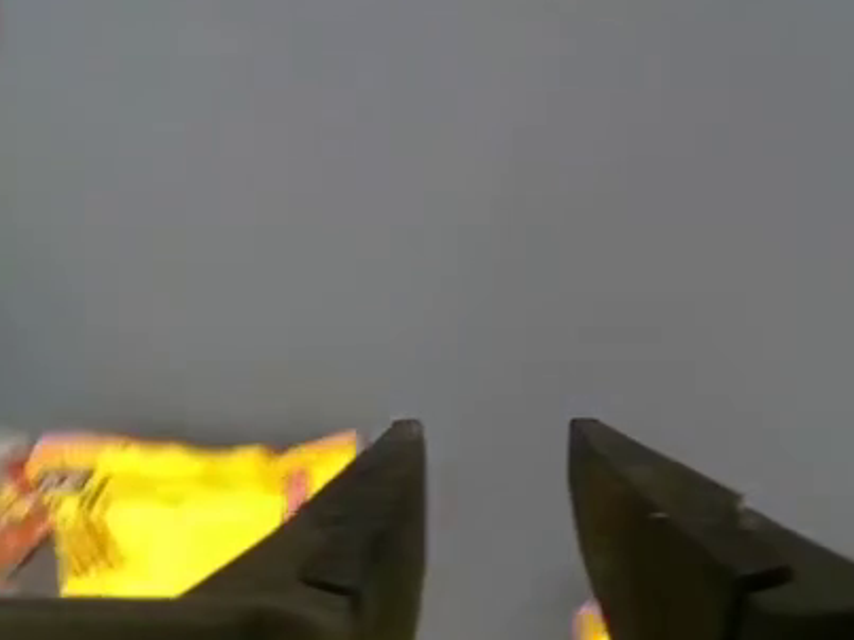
How far forward until the jaws are level with the yellow packet near x=157, y=516?
Answer:
The yellow packet near x=157, y=516 is 4.5 cm ahead.
Determine the left-right offset of the yellow packet near x=157, y=516 from the fingertips.
Answer:
Approximately 7.6 cm to the left.
In this wrist-cam shot, should you move up or down to point straight at the yellow packet near x=157, y=516?
Answer:
Looks like down.
